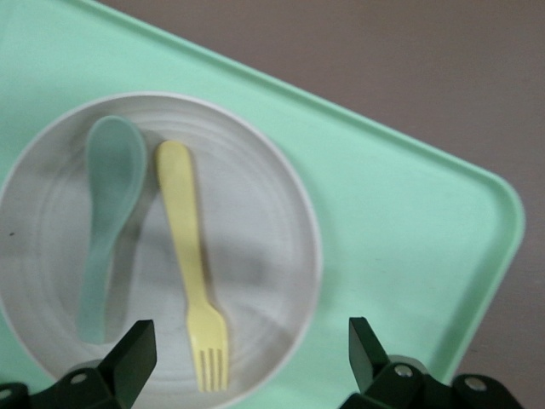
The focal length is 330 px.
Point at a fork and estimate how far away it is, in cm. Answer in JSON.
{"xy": [192, 256], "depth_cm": 21.3}
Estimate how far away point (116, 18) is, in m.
0.205
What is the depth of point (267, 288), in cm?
21.8
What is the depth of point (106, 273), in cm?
21.8
